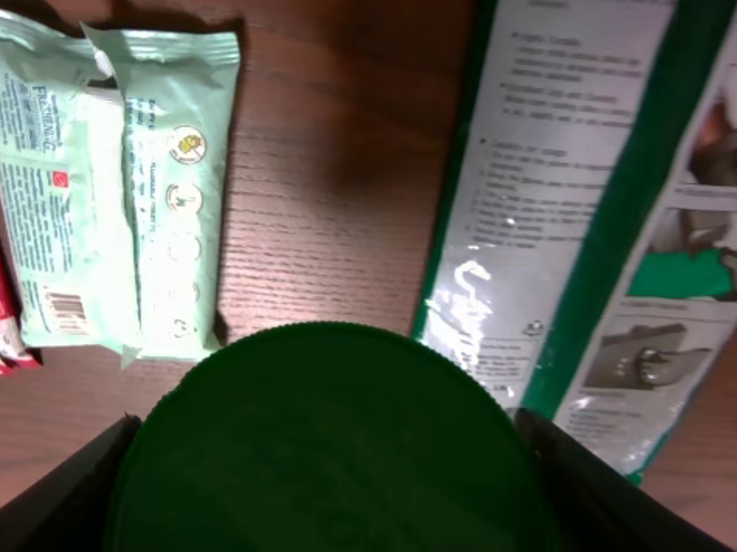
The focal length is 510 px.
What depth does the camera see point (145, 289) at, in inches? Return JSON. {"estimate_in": 7.2}
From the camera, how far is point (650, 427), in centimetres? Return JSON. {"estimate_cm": 25.1}
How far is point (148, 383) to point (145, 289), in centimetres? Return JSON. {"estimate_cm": 7.1}
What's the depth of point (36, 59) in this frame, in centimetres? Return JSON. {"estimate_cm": 14.5}
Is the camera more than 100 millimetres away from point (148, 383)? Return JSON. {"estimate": true}
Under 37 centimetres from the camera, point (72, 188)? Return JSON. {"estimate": true}
